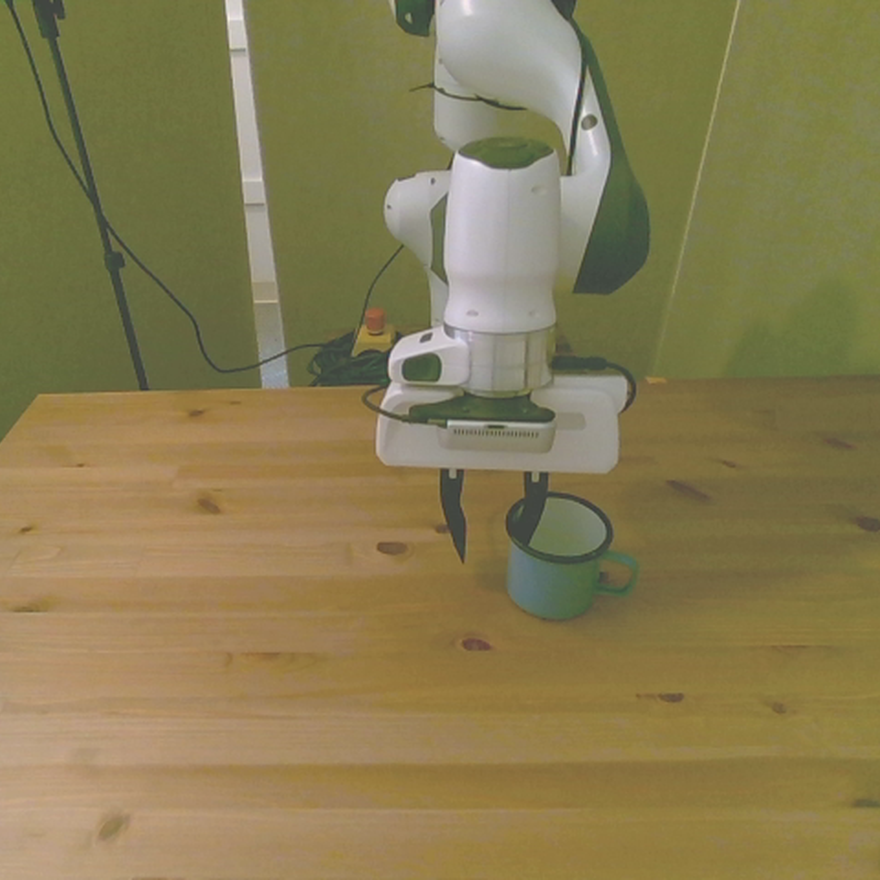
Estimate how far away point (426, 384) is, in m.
0.57
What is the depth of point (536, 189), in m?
0.49
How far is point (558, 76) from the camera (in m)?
0.64
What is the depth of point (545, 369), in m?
0.56
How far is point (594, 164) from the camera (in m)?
0.60
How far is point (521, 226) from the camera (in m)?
0.50
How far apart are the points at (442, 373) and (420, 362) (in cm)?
1.9
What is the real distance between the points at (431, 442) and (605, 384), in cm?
14.6
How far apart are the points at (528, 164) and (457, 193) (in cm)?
5.2
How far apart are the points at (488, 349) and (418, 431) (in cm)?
10.0
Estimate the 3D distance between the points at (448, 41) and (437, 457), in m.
0.39
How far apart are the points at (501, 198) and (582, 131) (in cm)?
18.9
